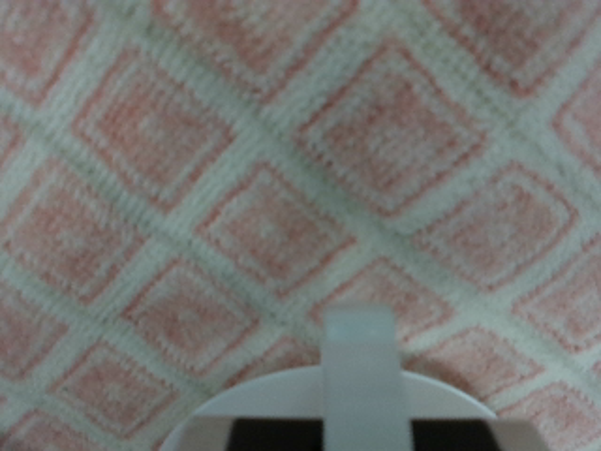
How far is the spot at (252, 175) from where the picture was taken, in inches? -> 3.1
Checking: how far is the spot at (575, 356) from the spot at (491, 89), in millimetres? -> 53
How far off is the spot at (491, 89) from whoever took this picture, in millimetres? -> 70
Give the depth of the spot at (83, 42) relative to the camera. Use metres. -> 0.073
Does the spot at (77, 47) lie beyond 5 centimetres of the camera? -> yes
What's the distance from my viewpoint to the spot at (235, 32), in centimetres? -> 6.9
